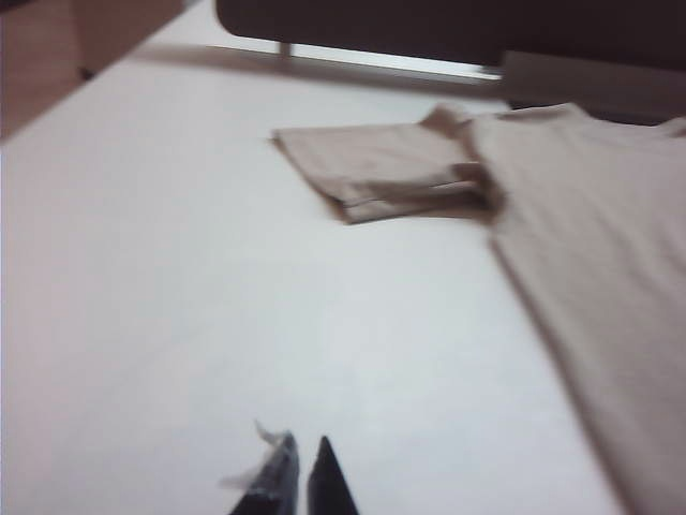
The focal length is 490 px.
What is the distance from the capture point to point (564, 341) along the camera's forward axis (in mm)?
301

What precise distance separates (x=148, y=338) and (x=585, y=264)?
12.18 inches

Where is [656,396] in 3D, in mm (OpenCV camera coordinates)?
(169, 76, 271)

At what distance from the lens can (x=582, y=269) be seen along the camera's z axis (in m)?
0.366

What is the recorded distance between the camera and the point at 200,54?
69.3cm

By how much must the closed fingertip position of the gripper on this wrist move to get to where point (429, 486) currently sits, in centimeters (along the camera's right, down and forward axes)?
(4.4, 6.4, 12.4)

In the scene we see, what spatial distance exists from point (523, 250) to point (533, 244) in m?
0.014

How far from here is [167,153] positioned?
0.447m

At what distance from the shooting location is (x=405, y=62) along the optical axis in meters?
0.745

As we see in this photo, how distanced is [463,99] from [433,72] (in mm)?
112

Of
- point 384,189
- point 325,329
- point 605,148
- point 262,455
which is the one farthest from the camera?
point 605,148

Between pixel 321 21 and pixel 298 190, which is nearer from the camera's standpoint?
pixel 298 190

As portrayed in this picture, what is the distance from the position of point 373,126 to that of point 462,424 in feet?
1.251

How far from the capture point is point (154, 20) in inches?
69.60

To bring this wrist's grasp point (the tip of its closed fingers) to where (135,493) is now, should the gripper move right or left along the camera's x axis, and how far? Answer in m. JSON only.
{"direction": "left", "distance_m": 0.081}

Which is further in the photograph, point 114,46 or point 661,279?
point 114,46

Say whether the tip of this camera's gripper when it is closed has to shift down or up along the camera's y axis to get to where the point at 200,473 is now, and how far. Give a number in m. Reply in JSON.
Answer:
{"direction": "down", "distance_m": 0.056}

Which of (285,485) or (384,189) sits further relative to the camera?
(384,189)

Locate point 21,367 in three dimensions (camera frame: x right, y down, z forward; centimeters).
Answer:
(-16.7, 5.5, 24.7)

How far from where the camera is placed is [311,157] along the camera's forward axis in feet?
1.547

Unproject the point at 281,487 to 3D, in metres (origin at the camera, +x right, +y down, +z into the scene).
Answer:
(-0.012, 0.038, 0.081)

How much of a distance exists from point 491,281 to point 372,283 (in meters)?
0.086

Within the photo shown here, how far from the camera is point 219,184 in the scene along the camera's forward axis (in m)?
0.413

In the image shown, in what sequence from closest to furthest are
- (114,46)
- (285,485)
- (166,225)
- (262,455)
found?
1. (285,485)
2. (262,455)
3. (166,225)
4. (114,46)

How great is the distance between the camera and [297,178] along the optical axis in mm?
435

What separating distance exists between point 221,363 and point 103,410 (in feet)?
0.192

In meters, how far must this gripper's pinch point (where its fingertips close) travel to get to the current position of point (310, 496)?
0.133
